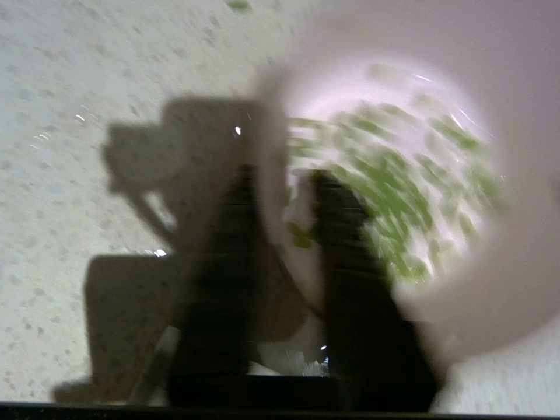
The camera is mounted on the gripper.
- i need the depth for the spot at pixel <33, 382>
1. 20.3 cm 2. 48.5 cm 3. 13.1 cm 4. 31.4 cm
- 3
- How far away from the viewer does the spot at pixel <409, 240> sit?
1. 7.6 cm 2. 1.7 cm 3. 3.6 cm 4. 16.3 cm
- 4
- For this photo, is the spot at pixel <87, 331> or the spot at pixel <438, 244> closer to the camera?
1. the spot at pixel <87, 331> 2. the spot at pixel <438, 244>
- 1
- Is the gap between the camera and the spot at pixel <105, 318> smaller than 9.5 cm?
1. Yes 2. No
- 2
